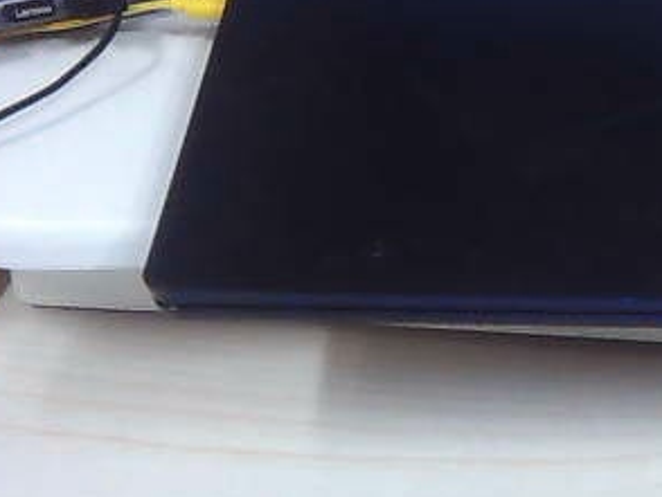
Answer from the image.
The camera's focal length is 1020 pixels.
nearest pick (the point at x=197, y=178, the point at x=215, y=329): The point at x=197, y=178.
depth of the point at x=176, y=495: 11 in.
straight-line distance the point at x=30, y=448 to the point at x=451, y=342: 5 in.
farther object (the point at x=338, y=282 | the point at x=30, y=448): The point at x=30, y=448.
depth of the point at x=455, y=405: 11 in.
depth at the point at x=451, y=342: 12 in.
the point at x=197, y=178 to the point at x=215, y=329 dist: 3 in.
